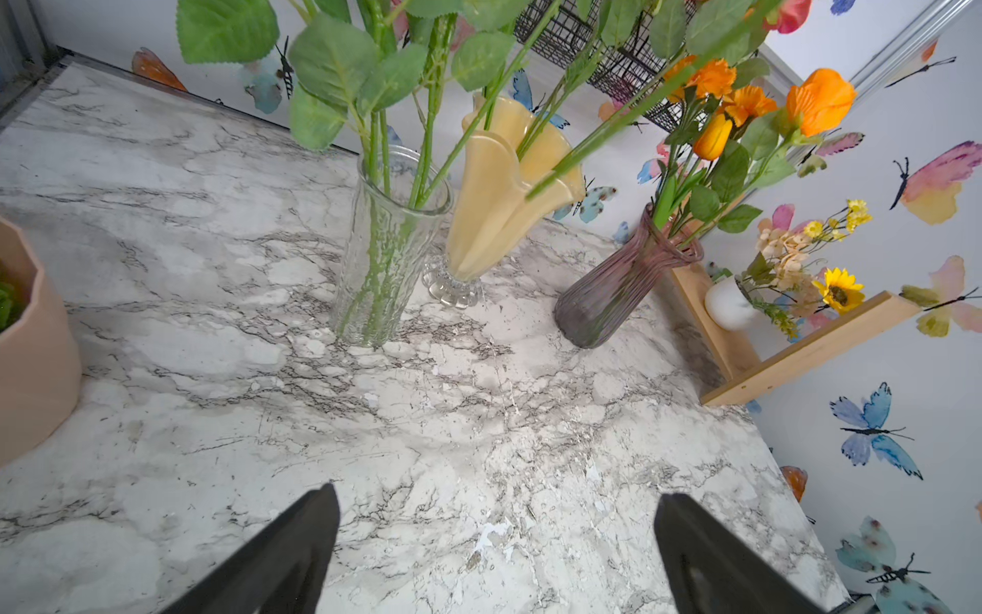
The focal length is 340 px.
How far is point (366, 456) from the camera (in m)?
0.33
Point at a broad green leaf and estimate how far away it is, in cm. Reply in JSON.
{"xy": [226, 30], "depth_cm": 16.9}
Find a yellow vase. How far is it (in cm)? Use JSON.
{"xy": [496, 216], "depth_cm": 35.4}
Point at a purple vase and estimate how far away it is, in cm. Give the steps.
Location: (601, 299)
Edges: (570, 340), (667, 239)
Size in the image = √((667 − 570)² + (340 − 239)²) = 140 px
Real size ≈ 19.5 cm
Distance from the camera = focal length × real size / size in the image = 340 × 19.5 / 140 = 47.4 cm
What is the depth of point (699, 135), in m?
0.41
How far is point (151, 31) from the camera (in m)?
0.43
